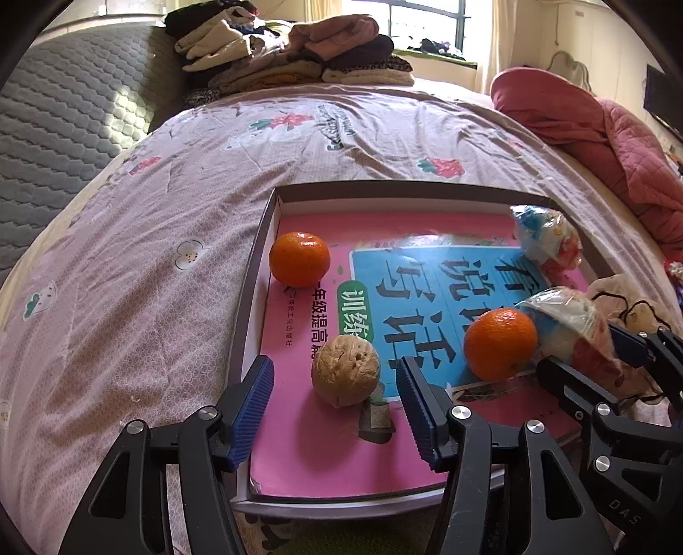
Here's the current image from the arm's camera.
The walnut has a width of 3.0 cm.
Measured from the camera, the walnut is 10.9 cm away.
